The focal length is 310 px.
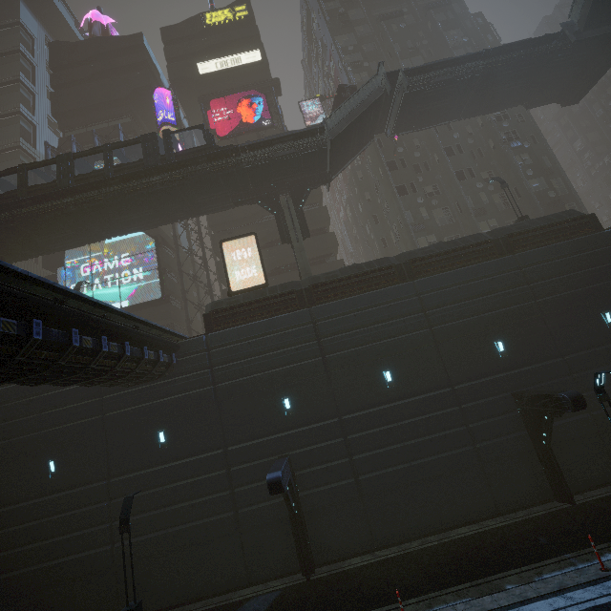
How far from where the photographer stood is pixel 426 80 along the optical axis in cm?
2209

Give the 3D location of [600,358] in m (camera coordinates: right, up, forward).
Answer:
(15.10, -2.72, 15.66)

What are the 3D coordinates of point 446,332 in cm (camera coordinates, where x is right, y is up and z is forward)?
(753, -146, 1634)

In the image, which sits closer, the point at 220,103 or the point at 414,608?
the point at 414,608

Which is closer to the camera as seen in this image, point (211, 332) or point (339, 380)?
point (339, 380)

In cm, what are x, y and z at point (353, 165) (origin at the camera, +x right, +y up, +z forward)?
(626, 1817, 3969)

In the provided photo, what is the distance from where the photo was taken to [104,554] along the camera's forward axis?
1431 cm

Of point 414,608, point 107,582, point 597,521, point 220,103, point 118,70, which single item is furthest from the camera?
point 118,70

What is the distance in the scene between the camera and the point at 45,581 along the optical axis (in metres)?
14.1

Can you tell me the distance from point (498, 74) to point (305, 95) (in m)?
45.0

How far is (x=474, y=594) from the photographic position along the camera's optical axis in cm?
1005

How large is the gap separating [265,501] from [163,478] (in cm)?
517

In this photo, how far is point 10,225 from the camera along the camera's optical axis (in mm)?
20875

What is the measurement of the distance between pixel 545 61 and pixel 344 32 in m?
23.2

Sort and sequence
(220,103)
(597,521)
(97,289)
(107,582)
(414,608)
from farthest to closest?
(220,103)
(97,289)
(107,582)
(597,521)
(414,608)

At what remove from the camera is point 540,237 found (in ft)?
59.1

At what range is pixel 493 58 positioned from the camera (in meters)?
22.1

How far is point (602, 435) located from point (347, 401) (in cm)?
1242

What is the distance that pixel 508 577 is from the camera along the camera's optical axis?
34.0 ft

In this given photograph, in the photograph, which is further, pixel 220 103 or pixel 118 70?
pixel 118 70

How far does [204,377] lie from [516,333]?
55.3 feet

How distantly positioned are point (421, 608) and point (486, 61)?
1243 inches

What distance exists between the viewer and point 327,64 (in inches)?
1566
